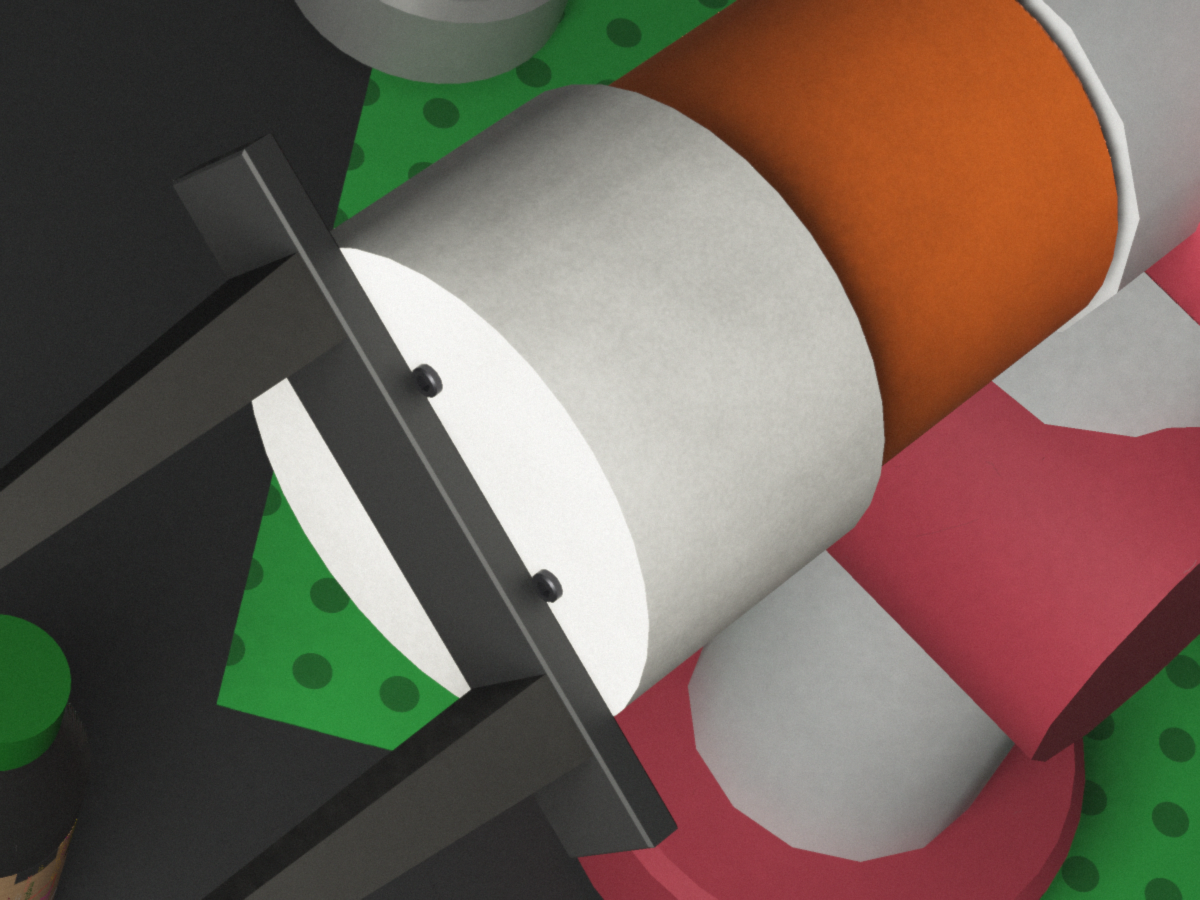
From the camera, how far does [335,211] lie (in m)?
1.063

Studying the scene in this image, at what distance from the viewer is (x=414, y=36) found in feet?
3.512

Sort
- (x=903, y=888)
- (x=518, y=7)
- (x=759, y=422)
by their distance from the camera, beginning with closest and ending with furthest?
(x=759, y=422)
(x=903, y=888)
(x=518, y=7)

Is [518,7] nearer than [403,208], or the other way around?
[403,208]

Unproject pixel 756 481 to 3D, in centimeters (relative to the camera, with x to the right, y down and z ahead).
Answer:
(2.2, 0.4, 57.2)

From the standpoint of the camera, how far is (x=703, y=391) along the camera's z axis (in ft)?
1.852

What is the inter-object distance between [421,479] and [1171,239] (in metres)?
0.140

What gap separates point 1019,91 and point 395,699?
1.357ft

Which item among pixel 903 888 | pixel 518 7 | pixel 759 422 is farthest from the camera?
pixel 518 7

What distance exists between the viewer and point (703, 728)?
959mm

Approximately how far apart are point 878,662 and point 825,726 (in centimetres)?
3.4

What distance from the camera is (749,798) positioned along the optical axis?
952 mm

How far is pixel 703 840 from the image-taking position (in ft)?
3.123

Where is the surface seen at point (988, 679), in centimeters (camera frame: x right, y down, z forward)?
(8.0, 4.7, 83.8)

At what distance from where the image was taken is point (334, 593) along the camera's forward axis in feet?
3.291

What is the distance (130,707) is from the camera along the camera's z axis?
0.974m

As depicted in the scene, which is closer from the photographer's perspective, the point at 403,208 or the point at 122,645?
the point at 403,208

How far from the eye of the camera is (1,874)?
2.839 feet

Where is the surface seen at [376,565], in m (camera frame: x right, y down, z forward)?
(-0.033, 0.017, 0.609)

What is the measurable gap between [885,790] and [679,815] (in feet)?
0.175

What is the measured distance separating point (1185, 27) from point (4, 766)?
12.91 inches

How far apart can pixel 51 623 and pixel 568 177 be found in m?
0.432
